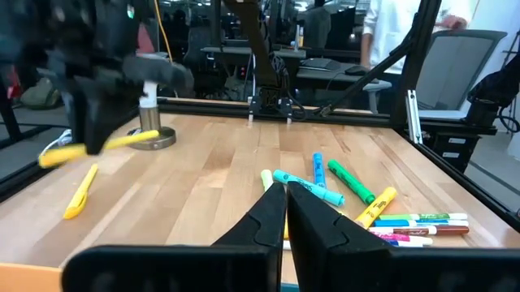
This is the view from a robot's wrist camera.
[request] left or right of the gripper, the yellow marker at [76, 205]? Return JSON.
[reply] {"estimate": "left"}
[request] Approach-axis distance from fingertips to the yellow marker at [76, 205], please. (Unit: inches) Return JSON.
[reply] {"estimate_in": 8.0}
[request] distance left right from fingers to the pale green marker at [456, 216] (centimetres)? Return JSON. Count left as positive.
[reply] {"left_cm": -26.6}
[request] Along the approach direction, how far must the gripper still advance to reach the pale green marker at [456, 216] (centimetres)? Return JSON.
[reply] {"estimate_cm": 22.1}
